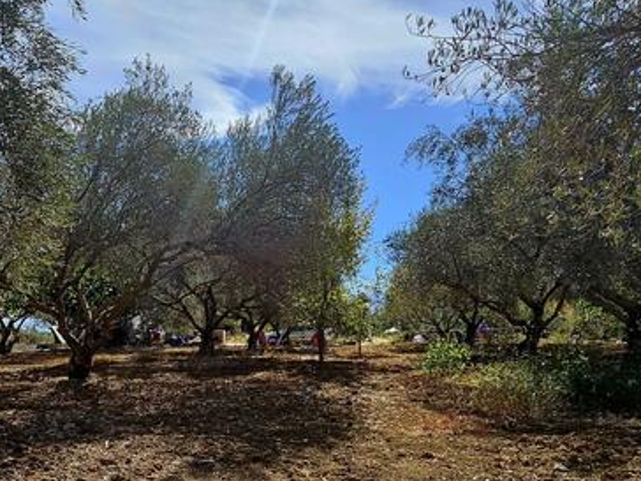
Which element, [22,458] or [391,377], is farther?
[391,377]

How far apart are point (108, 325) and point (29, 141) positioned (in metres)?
6.87

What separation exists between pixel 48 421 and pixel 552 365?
10089 mm

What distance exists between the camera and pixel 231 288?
19.8m

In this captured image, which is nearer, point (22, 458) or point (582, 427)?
point (22, 458)

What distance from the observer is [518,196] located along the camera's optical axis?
703 cm

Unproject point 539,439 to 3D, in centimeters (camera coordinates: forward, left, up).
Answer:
(709, -233, -224)

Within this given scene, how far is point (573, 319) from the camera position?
126 ft

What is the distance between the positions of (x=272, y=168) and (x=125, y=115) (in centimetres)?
324

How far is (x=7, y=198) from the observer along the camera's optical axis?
22.2 ft

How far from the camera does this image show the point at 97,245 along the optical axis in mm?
11776

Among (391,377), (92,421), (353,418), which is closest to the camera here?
(92,421)

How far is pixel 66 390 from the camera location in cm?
1005

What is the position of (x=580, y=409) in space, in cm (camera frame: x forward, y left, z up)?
(905, -345, -240)

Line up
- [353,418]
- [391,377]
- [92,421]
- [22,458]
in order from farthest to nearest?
[391,377]
[353,418]
[92,421]
[22,458]

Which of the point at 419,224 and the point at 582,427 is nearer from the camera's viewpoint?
the point at 582,427

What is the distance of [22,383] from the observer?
11.0 m

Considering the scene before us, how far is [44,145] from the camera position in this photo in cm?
612

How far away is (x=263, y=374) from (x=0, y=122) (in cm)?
1015

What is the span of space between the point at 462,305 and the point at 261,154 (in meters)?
21.7

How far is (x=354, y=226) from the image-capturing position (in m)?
20.6

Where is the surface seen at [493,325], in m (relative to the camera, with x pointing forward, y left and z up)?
(44.57, -11.39, -6.12)

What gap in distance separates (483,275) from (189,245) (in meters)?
14.0
